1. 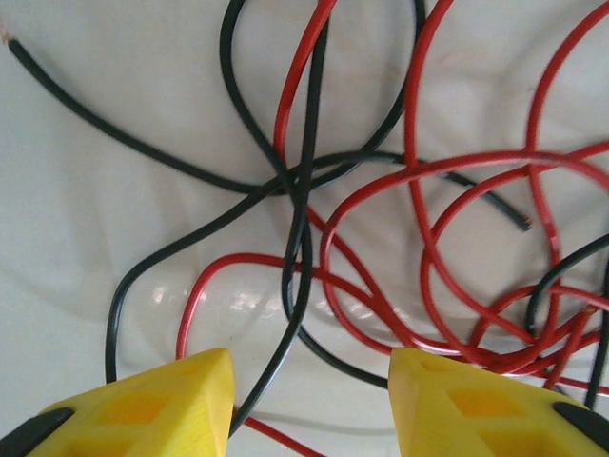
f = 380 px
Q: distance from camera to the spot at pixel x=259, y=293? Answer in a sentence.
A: Relative to the camera, the spot at pixel x=259, y=293 sits at a depth of 0.12 meters.
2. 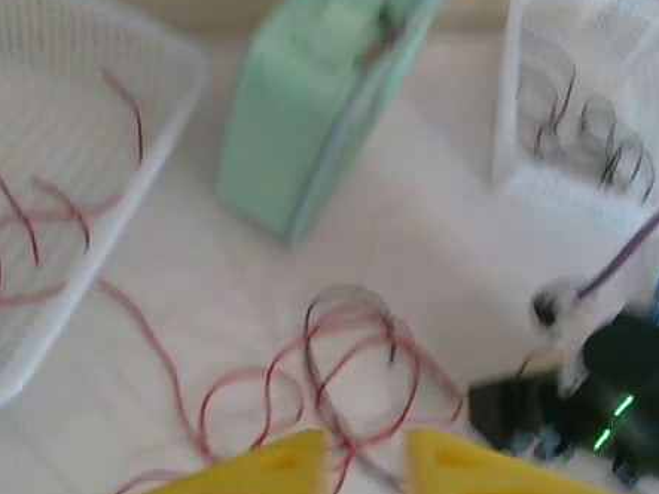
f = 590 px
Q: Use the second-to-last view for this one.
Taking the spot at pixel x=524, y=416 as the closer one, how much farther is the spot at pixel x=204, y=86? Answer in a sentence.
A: Relative to the spot at pixel x=524, y=416, the spot at pixel x=204, y=86 is further back by 0.04 meters.
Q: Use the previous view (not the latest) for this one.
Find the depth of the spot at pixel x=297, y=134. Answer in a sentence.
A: As far as I can tell, the spot at pixel x=297, y=134 is 0.11 meters from the camera.
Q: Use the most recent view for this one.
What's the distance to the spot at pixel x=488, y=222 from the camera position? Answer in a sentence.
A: Looking through the camera, the spot at pixel x=488, y=222 is about 0.65 meters away.
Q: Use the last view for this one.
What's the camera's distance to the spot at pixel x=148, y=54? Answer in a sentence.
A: In camera coordinates, the spot at pixel x=148, y=54 has a depth of 0.54 meters.
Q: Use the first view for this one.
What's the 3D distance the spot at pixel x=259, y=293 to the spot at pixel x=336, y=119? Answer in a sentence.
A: The distance of the spot at pixel x=259, y=293 from the spot at pixel x=336, y=119 is about 0.06 meters.
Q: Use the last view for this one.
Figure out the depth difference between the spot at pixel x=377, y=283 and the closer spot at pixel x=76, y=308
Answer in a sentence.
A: The depth gap between the spot at pixel x=76, y=308 and the farther spot at pixel x=377, y=283 is 0.08 meters.
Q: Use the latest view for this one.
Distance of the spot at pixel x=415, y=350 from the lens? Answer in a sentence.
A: From where the picture was taken, the spot at pixel x=415, y=350 is about 0.57 meters away.
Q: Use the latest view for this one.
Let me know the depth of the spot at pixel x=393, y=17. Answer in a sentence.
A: The range from the camera to the spot at pixel x=393, y=17 is 0.42 meters.
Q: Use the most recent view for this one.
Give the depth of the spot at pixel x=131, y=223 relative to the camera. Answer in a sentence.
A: The scene depth at the spot at pixel x=131, y=223 is 0.55 meters.
